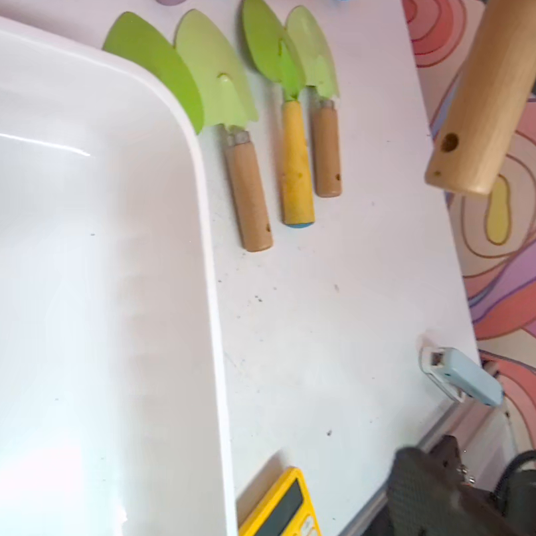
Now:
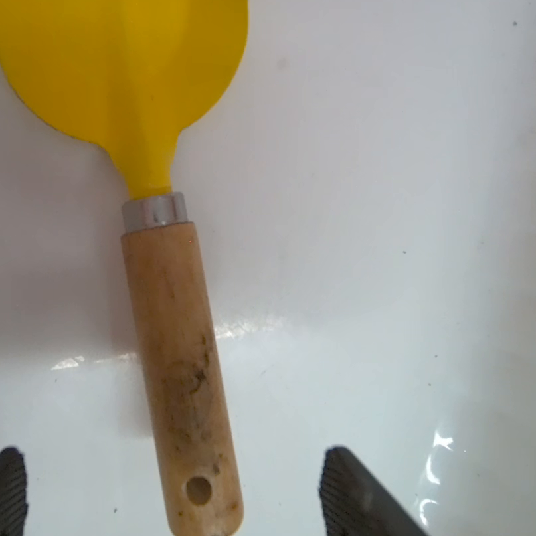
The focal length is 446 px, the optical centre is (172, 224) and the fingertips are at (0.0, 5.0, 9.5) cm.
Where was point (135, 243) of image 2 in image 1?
out of view
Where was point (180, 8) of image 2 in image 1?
out of view
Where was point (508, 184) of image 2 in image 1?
[116, 329]
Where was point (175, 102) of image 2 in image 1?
out of view
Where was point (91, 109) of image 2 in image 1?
out of view
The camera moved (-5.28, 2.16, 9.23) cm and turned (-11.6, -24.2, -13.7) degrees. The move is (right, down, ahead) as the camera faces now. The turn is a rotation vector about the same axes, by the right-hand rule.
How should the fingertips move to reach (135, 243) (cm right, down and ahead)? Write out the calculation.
Same point in image 1: out of view, so can't triangulate
Estimated depth ~ 12.0 cm
Right of the camera = (x - centre x) * depth / focal length = (135 - 172) * 12.0 / 446 = -1.0 cm
Down from the camera = (y - centre y) * depth / focal length = (243 - 224) * 12.0 / 446 = 0.5 cm
Offset = (right, down, depth) - fingertips = (-1.0, 0.5, 12.0) - (0.0, 5.0, 9.5) = (-1.0, -4.5, 2.5) cm
Between the fingers? no
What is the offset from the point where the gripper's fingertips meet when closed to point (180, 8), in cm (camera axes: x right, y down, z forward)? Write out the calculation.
Same point in image 1: out of view, so can't triangulate
Estimated depth ~ 11.4 cm
Right of the camera ~ 0.2 cm
Down from the camera ~ -5.2 cm
Offset = (right, down, depth) - fingertips = (0.2, -5.2, 11.4) - (0.0, 5.0, 9.5) = (0.2, -10.2, 1.9) cm
Between the fingers? no
